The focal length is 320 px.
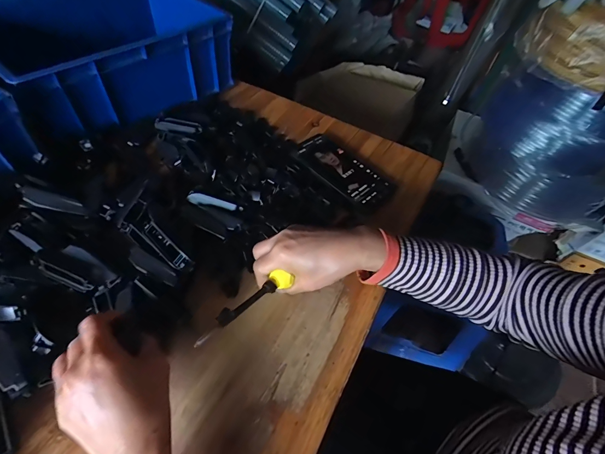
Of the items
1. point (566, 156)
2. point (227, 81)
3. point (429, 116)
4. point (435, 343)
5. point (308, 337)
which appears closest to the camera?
point (308, 337)

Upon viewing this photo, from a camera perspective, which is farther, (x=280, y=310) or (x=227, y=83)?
(x=227, y=83)

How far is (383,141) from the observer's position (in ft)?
1.841

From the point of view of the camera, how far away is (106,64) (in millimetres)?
445

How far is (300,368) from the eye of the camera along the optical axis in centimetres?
32.7

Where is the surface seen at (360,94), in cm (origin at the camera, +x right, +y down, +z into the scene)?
(19.2, -43.8, 105.8)

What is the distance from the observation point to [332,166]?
498mm

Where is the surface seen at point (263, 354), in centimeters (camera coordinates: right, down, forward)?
(-4.0, 13.4, 33.3)

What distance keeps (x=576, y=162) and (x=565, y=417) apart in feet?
2.448

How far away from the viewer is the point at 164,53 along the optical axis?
1.678 ft

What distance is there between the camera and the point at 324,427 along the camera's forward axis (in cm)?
29.7

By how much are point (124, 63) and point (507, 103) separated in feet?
2.871

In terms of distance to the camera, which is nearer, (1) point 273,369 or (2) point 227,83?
(1) point 273,369

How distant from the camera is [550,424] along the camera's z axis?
0.224 m

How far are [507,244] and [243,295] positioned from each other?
936 millimetres

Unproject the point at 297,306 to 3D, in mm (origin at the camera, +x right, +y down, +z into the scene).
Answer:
(-6, 91, 368)

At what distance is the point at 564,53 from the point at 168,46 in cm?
74.6

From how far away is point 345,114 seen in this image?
3.717ft

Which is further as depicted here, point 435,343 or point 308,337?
point 435,343

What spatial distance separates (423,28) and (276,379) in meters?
2.498

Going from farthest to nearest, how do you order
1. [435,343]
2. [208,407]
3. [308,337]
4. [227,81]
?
[435,343] > [227,81] > [308,337] > [208,407]

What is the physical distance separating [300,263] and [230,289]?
0.349ft

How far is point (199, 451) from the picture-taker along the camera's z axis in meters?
0.275
